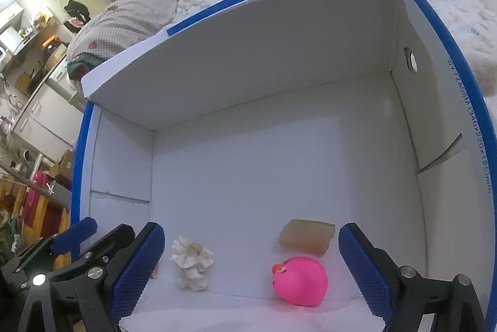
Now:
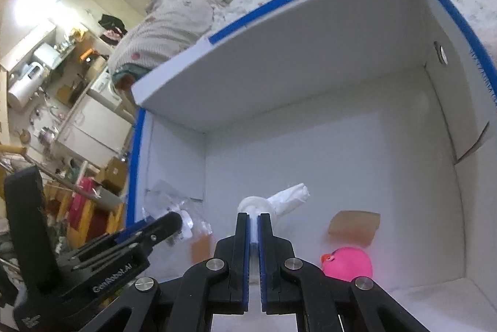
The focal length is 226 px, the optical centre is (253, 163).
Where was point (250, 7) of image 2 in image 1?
[214, 1]
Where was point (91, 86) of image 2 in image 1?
[50, 75]
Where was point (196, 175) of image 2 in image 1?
[144, 175]
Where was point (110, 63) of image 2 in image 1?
[69, 51]
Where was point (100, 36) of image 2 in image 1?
[64, 22]
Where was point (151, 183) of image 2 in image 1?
[96, 184]
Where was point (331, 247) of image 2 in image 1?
[282, 257]
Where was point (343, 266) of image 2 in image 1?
[296, 277]
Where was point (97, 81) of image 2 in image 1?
[56, 70]
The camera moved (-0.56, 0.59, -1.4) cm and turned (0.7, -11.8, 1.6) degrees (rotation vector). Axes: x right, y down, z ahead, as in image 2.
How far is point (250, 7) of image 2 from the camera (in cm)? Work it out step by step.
Same point in image 1: (214, 1)
Lens distortion: too large to triangulate
Depth by eye: about 72.7 cm
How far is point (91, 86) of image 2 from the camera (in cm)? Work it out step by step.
Same point in image 1: (50, 75)
Lens distortion: too large to triangulate
Depth by eye: about 212.5 cm
